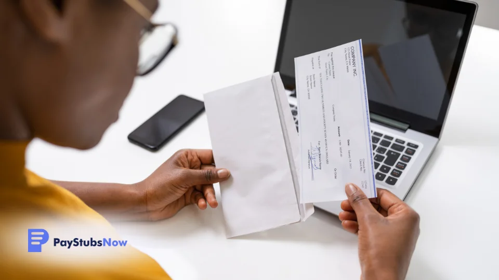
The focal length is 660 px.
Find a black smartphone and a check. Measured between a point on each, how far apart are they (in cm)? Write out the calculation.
Black smartphone: pixel (166, 123), depth: about 111.4 cm
Check: pixel (333, 124), depth: about 84.8 cm
Offset across the image: about 24.7 cm
Depth offset = 111.4 - 84.8 = 26.6 cm
Straight-line distance = sqrt(offset across the image^2 + depth offset^2) = sqrt(24.7^2 + 26.6^2) = 36.3 cm
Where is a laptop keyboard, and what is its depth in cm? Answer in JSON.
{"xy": [386, 155], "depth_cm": 99.4}
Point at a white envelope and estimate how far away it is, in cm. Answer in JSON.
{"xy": [255, 155], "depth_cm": 92.5}
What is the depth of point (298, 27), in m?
1.101
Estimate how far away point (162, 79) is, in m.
1.231
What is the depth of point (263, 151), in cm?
92.1
